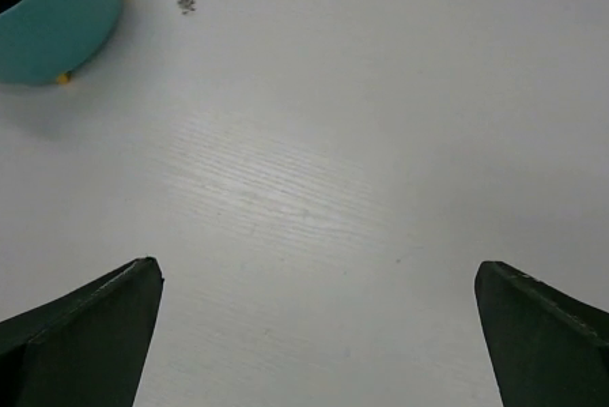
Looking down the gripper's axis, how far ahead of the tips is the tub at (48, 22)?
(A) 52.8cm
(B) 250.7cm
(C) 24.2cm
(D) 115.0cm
C
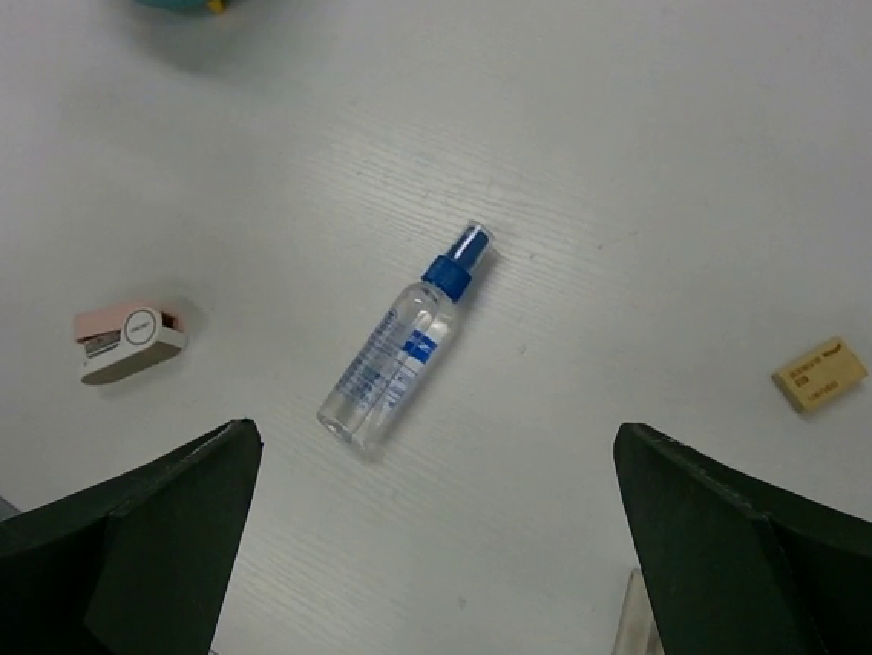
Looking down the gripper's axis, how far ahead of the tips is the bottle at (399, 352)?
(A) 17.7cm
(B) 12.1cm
B
